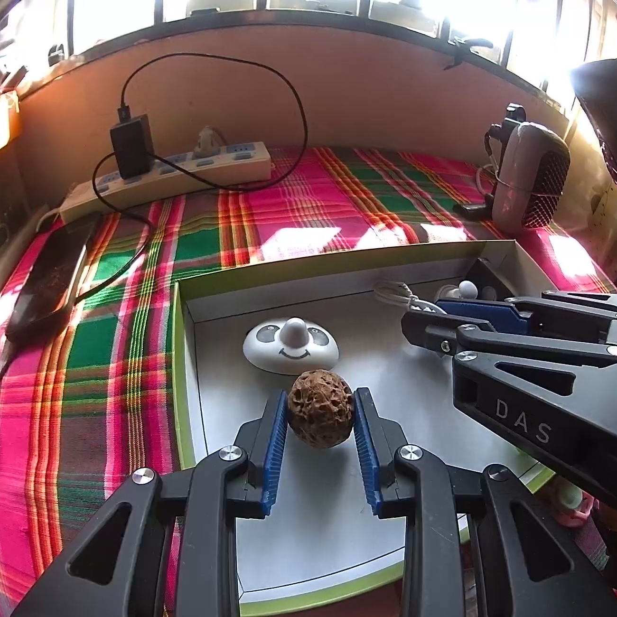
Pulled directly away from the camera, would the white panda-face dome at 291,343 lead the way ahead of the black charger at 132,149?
no
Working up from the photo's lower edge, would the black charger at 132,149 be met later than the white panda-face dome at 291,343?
yes
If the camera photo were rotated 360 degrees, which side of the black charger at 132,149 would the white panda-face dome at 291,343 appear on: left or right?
right
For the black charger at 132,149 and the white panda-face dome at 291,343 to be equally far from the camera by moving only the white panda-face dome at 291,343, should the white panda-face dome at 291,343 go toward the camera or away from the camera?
away from the camera
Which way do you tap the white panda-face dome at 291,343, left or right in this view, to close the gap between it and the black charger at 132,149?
left
